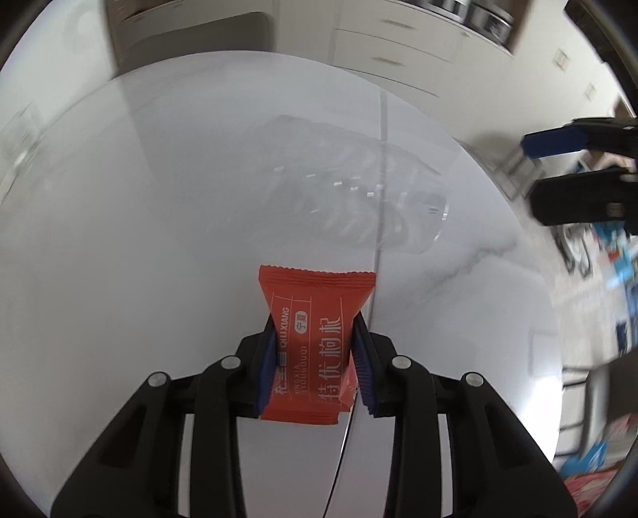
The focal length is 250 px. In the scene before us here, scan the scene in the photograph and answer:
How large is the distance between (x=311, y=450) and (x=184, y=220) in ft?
0.572

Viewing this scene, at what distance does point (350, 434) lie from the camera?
0.112 meters

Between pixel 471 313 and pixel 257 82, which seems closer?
pixel 471 313

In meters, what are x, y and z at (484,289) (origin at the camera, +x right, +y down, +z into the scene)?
(0.138, 0.024, 0.163)

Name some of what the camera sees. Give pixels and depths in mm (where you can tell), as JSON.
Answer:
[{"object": "red snack wrapper", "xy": [313, 339], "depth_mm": 100}, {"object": "clear crushed plastic bottle", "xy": [359, 199]}, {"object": "white marble table", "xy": [159, 238], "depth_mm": 153}]

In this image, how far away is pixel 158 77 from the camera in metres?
0.298

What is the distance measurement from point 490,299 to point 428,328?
6.9 cm

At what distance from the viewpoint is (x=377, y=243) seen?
0.170 meters

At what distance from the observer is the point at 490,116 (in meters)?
1.246

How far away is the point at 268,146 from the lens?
206 mm

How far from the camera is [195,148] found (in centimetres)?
19.9

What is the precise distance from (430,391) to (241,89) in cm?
36.1

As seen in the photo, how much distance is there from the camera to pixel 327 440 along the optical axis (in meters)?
0.110

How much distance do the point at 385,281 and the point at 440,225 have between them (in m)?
0.078

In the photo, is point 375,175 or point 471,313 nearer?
point 471,313

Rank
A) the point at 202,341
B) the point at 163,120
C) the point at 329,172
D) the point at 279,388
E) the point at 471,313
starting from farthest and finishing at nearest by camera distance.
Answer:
1. the point at 163,120
2. the point at 329,172
3. the point at 471,313
4. the point at 202,341
5. the point at 279,388

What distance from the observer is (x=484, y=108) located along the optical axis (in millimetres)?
1209

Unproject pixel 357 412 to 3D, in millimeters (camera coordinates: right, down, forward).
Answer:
(24, 86, 119)
